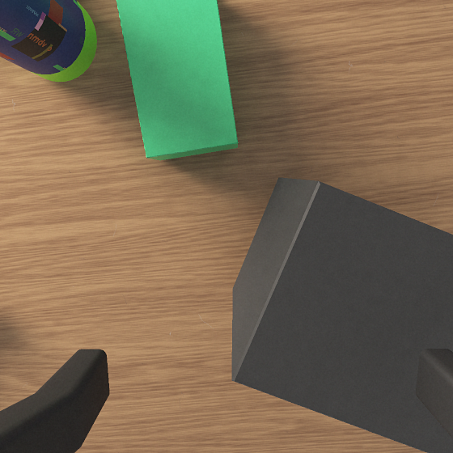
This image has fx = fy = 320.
gripper approach distance the point at 162,259 (m): 0.113
the block at 179,76 offset from gripper (L/R) (m): left by 0.036
gripper advance to level with the block at 179,76 (m): 0.082
the point at 420,142 lateral position vs fingertips (m): right by 0.106
L/R offset from the jaws to the box at 344,310 (m): right by 0.030
